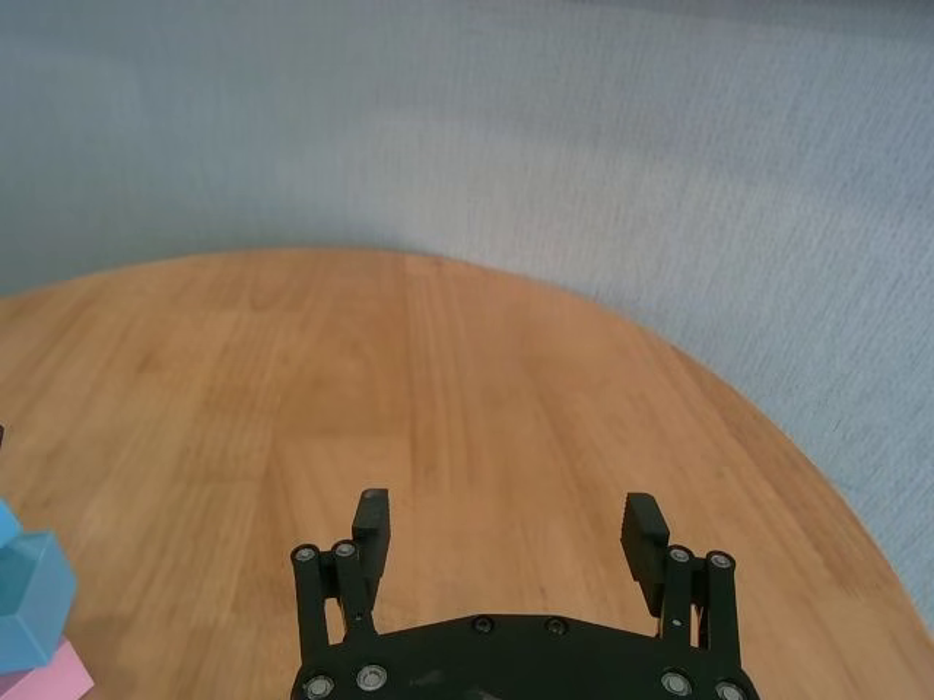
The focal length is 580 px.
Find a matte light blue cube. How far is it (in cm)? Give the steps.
Position in the image: (37, 576)
Edge pixels: (37, 533), (37, 665)
Size in the image = 665 - 533 = 132 px
Physical size ≈ 4.0 cm
Distance = focal length × physical size / size in the image = 580 × 4.0 / 132 = 17.6 cm
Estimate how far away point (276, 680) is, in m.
0.213
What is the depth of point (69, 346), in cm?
37.0
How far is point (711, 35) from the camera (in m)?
0.365
